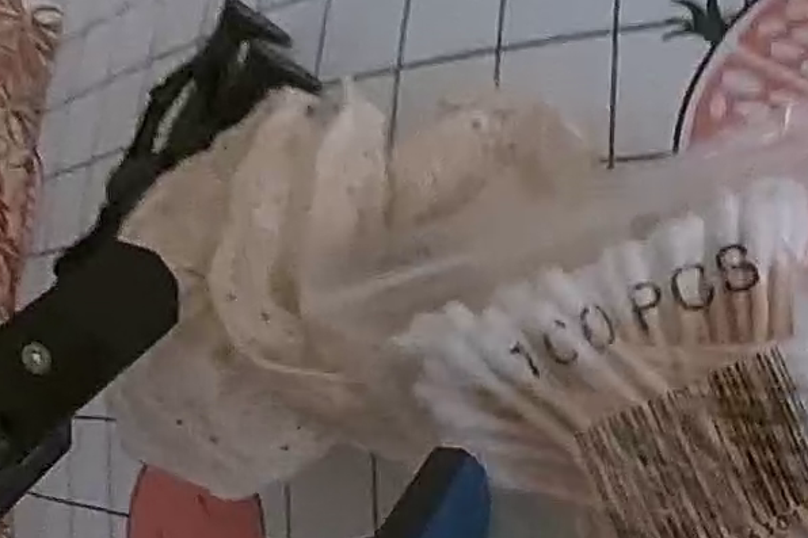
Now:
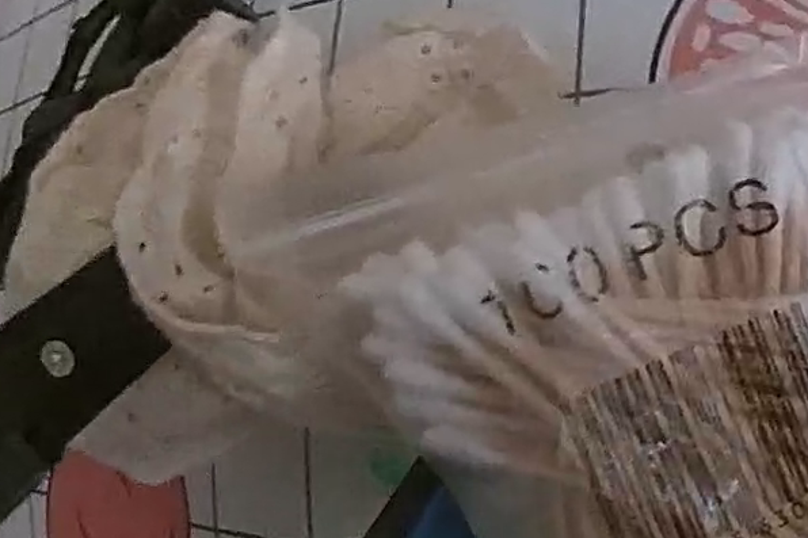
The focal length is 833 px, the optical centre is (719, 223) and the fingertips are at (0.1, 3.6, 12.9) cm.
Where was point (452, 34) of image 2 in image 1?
[497, 111]
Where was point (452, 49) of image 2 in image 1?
[498, 124]
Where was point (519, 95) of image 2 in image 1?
[557, 165]
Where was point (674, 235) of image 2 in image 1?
[671, 293]
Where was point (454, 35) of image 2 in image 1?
[500, 113]
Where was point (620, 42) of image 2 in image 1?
[647, 112]
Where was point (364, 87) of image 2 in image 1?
[421, 159]
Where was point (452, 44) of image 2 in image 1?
[498, 119]
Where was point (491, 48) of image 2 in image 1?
[532, 123]
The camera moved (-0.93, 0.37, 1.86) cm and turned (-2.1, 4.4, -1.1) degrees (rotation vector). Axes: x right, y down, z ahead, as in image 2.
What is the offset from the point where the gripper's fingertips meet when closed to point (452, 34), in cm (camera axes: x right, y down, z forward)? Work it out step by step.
Match in image 1: (497, 111)
Lens distortion: too large to triangulate
Depth ≈ 14.3 cm
Right of the camera ≈ -4.8 cm
Down from the camera ≈ -3.4 cm
From the fingertips = (right, down, depth) - fingertips = (-4.8, -3.4, 14.3) - (0.1, 3.6, 12.9) = (-4.9, -7.0, 1.4) cm
Would the fingertips close on that exact spot? no
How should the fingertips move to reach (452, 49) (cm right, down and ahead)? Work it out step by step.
Match in image 1: (498, 124)
Lens distortion: too large to triangulate
Depth ≈ 14.0 cm
Right of the camera ≈ -4.7 cm
Down from the camera ≈ -3.1 cm
From the fingertips = (right, down, depth) - fingertips = (-4.7, -3.1, 14.0) - (0.1, 3.6, 12.9) = (-4.8, -6.7, 1.1) cm
Would the fingertips close on that exact spot? no
